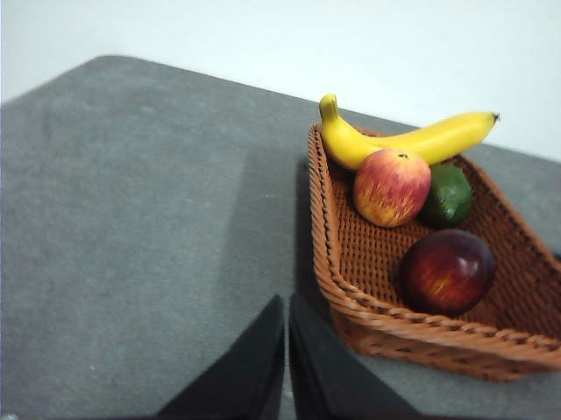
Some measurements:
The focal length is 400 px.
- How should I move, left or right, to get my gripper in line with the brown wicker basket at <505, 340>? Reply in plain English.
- The brown wicker basket at <505, 340> is positioned to the gripper's right.
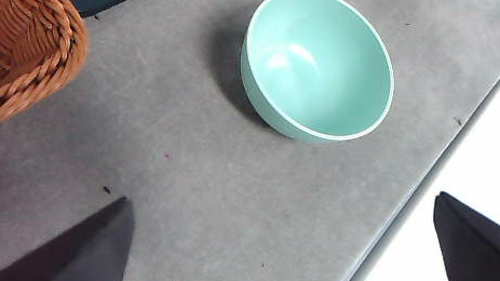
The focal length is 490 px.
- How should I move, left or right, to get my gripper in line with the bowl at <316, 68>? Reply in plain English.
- The bowl at <316, 68> is positioned to the gripper's right.
